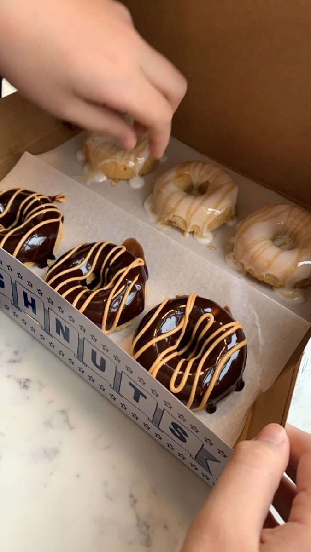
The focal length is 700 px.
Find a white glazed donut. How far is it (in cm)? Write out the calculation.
Position in the image: (195, 198)
Edge pixels: (153, 198), (236, 196)
Size in pixels = sqrt((236 - 153)^2 + (198 - 196)^2) = 83 px
Physical size: about 7.0 cm
Distance = focal length * physical size / size in pixels = 700 * 7.0 / 83 = 59.0 cm
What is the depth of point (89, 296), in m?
0.52
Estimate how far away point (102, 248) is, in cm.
54.1
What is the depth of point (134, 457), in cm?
45.9
